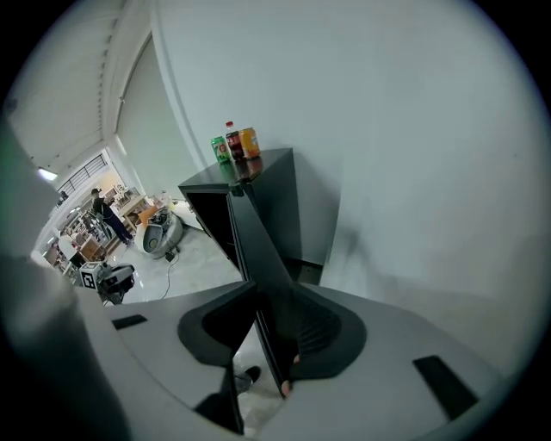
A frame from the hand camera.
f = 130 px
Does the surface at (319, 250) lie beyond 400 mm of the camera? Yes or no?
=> yes
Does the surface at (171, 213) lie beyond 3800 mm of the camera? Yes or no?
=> no
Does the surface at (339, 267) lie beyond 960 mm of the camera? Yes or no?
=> no
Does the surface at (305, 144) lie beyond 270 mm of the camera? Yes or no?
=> yes
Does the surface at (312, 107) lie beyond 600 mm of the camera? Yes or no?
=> no
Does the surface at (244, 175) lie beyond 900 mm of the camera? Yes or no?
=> no
